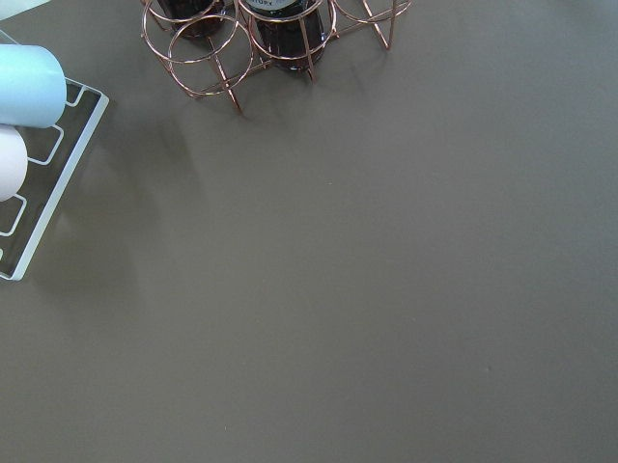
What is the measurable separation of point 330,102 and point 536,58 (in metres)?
0.219

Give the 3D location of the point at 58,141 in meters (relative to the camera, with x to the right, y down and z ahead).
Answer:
(-0.279, -0.103, 0.498)

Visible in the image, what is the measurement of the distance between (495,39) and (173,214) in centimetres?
39.0

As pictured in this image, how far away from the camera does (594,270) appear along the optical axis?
1.406 feet

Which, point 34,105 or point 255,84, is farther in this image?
point 255,84

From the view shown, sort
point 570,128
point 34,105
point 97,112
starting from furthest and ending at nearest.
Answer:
point 97,112 > point 570,128 > point 34,105

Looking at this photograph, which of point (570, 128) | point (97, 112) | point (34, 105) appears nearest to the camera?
point (34, 105)

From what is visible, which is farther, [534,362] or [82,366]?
[82,366]

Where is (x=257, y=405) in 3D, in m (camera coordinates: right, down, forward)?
(-0.051, 0.168, 0.438)

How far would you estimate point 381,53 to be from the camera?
1.593ft

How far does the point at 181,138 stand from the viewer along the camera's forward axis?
1.613ft

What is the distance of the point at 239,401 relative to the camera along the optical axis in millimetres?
440

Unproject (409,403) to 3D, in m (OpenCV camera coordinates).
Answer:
(0.095, 0.161, 0.425)

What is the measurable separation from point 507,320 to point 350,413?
17.4cm

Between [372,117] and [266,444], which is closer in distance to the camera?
[266,444]

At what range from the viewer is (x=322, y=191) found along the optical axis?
18.38 inches

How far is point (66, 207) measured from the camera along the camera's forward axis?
1.612ft

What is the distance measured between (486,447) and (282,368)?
202 millimetres

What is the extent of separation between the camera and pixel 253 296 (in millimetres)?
456

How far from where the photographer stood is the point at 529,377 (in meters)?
0.419

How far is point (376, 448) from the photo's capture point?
42.1cm

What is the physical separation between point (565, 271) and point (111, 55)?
1.769 feet

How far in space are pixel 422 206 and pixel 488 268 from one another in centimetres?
8.7
